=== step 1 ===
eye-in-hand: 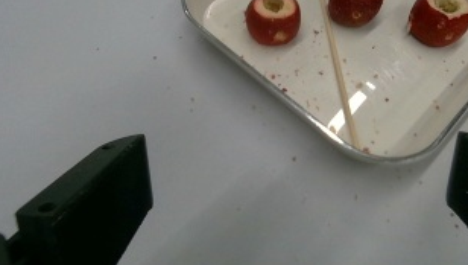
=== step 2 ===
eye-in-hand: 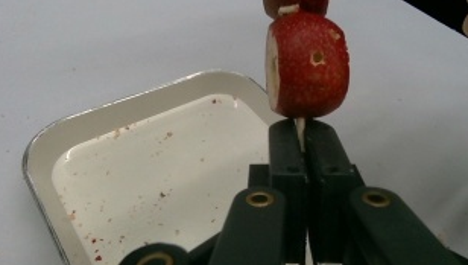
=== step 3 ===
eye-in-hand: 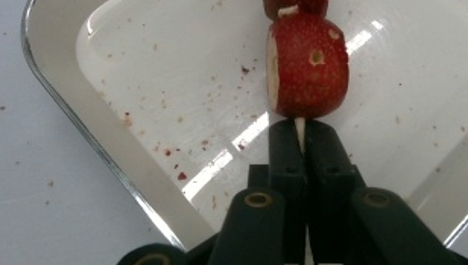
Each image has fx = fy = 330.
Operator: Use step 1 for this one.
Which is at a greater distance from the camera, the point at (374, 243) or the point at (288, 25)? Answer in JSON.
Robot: {"answer": "point at (288, 25)"}
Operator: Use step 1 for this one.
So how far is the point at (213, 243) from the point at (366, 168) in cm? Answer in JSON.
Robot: {"answer_cm": 7.4}
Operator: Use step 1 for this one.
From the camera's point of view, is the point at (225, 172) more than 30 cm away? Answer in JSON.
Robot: {"answer": false}
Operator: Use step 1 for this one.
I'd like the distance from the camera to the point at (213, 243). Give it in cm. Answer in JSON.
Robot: {"answer_cm": 13.3}
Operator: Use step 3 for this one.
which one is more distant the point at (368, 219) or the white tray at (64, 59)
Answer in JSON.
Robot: {"answer": "white tray at (64, 59)"}
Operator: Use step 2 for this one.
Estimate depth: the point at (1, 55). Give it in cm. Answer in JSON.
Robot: {"answer_cm": 25.6}
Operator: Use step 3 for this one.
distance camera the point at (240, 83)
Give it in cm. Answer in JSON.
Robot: {"answer_cm": 11.9}
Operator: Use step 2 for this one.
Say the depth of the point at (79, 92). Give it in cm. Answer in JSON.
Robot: {"answer_cm": 24.1}
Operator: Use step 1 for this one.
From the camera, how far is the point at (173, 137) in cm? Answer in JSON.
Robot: {"answer_cm": 15.6}
